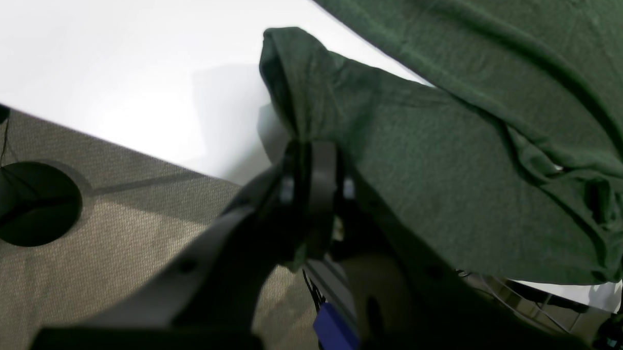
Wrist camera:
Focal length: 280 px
Between the surface at (113,163) and the surface at (526,64), which is at greater depth? Tell me briefly.
Probably the surface at (113,163).
Give me the depth of the surface at (325,176). Tell me briefly.
I'd estimate 95 millimetres.
How much further from the lens than the surface at (189,84) is the surface at (411,10)? Tell me briefly.
The gap is 48 millimetres.
